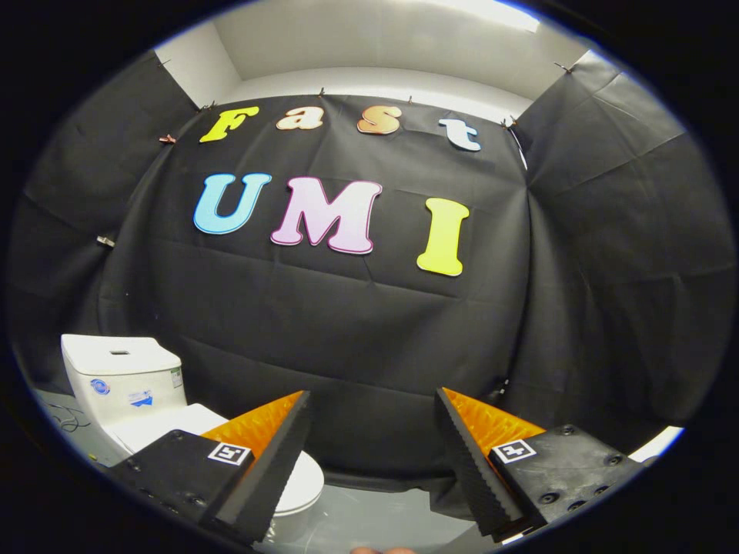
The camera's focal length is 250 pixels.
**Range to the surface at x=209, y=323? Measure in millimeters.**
743 millimeters.

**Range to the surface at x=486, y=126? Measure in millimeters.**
1036 millimeters.

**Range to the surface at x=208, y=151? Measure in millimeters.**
939 millimeters.

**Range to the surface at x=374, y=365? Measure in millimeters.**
737 millimeters.

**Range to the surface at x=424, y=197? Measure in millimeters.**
899 millimeters.

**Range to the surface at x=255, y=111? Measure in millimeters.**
1016 millimeters.

